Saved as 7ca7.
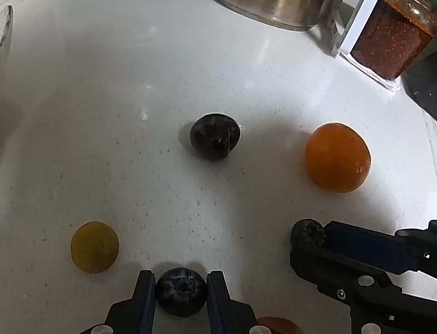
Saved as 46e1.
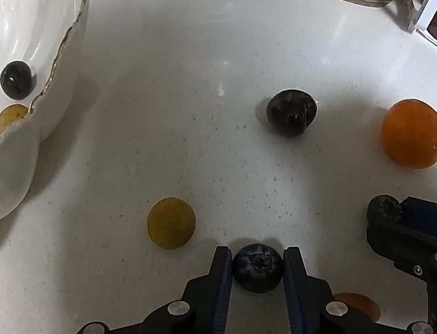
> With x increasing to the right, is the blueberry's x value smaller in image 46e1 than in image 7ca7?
no
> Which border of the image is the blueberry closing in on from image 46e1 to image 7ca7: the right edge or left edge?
left edge
